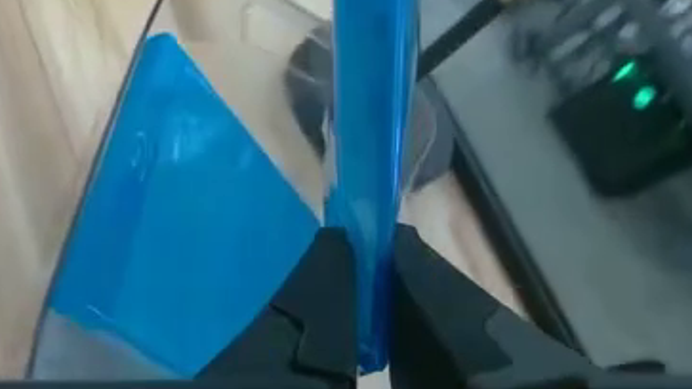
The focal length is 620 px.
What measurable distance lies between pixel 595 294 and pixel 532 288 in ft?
6.77

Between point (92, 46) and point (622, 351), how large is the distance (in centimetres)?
236.2

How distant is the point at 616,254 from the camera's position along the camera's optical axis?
8.777 feet

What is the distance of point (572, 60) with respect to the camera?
10.609 feet

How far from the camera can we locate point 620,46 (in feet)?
9.93

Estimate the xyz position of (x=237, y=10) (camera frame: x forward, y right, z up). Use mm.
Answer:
(467, -85, 143)

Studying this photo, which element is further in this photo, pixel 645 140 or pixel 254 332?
pixel 645 140

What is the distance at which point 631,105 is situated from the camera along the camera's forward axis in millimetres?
2706

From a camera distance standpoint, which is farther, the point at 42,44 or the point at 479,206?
the point at 479,206

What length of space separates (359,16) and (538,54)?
3310mm

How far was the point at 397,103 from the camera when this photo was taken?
0.09 metres

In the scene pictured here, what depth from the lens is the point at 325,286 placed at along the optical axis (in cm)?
8.1

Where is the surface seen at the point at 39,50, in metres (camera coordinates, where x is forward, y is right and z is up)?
(0.336, -0.176, 0.082)

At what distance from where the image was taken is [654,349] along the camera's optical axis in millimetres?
2493

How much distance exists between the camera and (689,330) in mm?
2768

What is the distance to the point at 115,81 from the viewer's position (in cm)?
36.2

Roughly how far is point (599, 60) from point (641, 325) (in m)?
1.34

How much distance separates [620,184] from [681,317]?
61.0 cm

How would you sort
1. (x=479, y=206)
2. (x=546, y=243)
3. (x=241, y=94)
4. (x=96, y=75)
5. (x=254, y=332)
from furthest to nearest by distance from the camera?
(x=546, y=243)
(x=479, y=206)
(x=241, y=94)
(x=96, y=75)
(x=254, y=332)

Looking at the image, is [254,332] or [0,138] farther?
[0,138]

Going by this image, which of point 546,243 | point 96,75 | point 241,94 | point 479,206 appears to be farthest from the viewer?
point 546,243

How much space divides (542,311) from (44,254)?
388mm

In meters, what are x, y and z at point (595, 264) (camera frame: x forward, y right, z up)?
(2.523, 0.970, -0.267)
